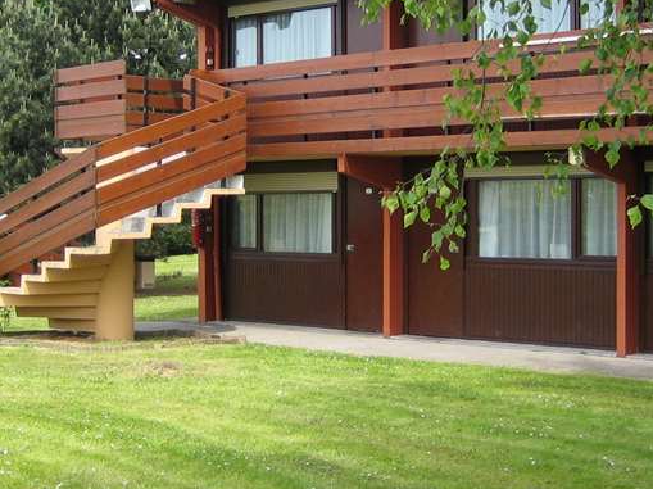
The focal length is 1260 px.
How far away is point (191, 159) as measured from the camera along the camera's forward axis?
17.5 m

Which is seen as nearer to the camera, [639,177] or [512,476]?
[512,476]

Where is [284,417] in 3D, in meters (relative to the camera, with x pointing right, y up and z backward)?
(-0.39, -1.60, -11.70)

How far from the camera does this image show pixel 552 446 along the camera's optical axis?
1036cm

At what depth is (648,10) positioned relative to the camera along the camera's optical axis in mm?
5692

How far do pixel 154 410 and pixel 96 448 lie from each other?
1.88 m

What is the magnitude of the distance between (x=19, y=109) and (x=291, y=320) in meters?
11.8

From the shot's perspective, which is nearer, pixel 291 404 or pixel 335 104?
pixel 291 404

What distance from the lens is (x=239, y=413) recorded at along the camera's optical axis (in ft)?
39.0

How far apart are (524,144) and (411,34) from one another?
3.47 meters

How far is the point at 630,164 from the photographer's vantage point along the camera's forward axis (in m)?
15.8

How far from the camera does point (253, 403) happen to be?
40.9ft

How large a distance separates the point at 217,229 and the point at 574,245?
21.6ft

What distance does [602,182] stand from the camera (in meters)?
16.8

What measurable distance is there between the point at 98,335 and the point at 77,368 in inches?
106

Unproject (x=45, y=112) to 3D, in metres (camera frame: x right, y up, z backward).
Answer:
(-6.57, 3.09, -29.17)

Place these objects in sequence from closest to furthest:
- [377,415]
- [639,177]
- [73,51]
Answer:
[377,415], [639,177], [73,51]

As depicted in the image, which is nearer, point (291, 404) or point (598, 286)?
point (291, 404)

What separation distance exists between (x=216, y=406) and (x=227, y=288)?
346 inches

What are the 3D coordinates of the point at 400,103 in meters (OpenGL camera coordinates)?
(0.99, 1.88, -16.69)

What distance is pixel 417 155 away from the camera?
1853 cm

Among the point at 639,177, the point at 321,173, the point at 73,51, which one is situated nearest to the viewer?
the point at 639,177

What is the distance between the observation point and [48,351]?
662 inches
